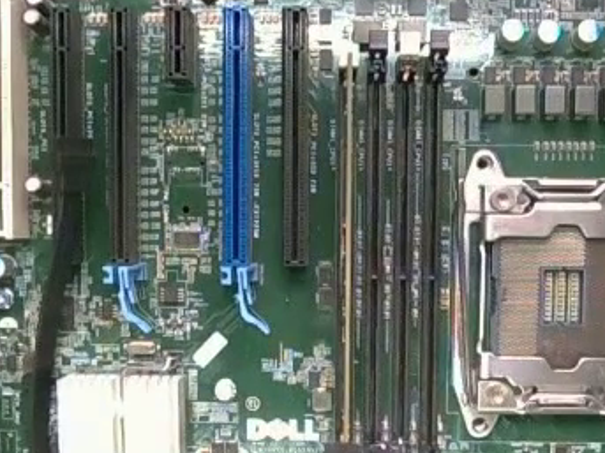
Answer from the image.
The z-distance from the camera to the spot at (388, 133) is 0.250m.
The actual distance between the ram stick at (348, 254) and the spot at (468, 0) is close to 0.100m.
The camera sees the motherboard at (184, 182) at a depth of 0.255m.
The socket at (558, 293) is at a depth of 0.246m.
